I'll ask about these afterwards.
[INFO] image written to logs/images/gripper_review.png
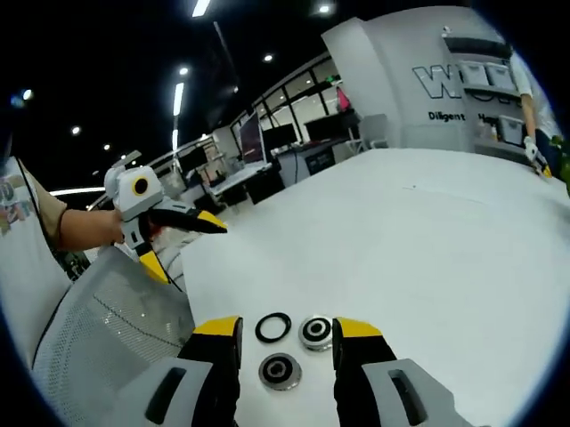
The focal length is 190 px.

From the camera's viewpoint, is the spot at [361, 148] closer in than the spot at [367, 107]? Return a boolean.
false
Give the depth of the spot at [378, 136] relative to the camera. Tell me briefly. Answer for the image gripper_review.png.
The camera is 169 centimeters from the spot at [378, 136].
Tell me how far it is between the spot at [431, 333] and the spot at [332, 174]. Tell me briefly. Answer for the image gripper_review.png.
65 centimeters
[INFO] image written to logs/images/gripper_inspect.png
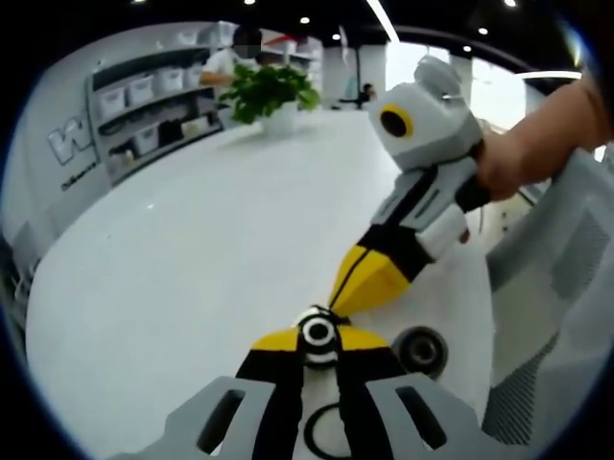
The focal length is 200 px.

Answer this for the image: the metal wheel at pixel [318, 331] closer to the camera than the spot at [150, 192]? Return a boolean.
true
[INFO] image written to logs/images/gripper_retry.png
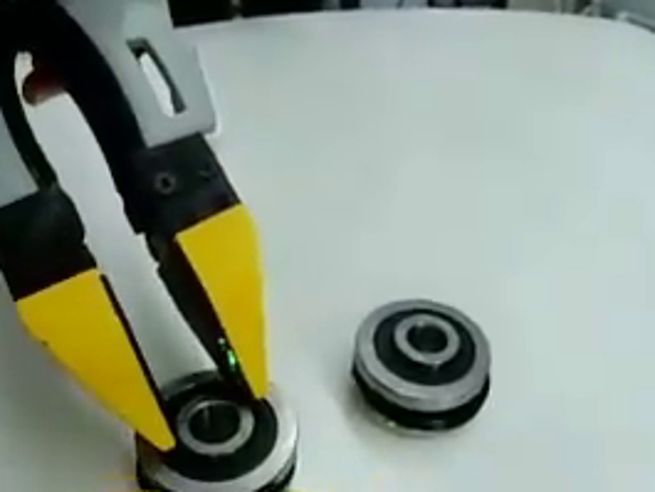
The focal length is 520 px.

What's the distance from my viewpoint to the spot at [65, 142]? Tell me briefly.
Estimated at 29 centimeters.
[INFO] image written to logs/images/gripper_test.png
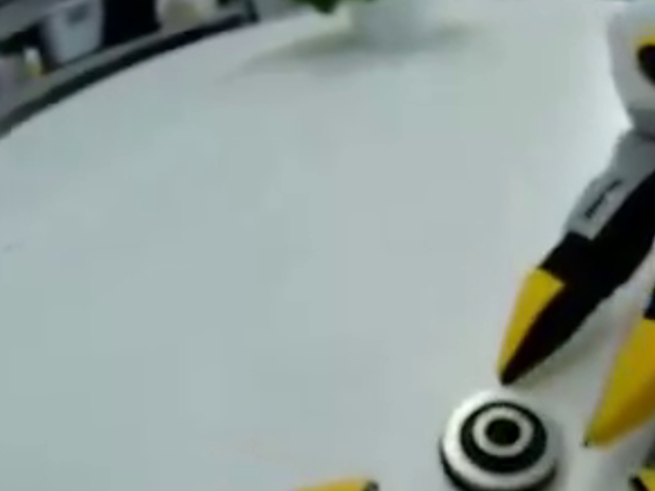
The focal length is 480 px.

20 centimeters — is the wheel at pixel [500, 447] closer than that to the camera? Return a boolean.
true
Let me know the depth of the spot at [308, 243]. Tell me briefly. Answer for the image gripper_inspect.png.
It's roughly 22 centimeters from the lens.
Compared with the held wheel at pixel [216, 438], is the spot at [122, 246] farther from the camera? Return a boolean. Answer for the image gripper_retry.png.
true
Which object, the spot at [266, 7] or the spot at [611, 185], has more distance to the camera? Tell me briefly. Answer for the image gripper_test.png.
Looks like the spot at [266, 7].
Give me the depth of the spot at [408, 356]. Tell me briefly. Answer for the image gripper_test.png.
Looks like 21 centimeters.
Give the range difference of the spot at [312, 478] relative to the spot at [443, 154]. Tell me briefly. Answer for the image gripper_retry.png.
Estimated -16 centimeters.
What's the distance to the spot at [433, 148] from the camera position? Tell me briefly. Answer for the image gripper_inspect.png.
Roughly 11 centimeters.
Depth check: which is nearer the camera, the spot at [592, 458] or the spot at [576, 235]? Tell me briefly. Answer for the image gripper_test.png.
The spot at [592, 458], by the look of it.
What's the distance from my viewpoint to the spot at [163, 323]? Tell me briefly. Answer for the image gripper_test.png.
About 26 centimeters from the camera.
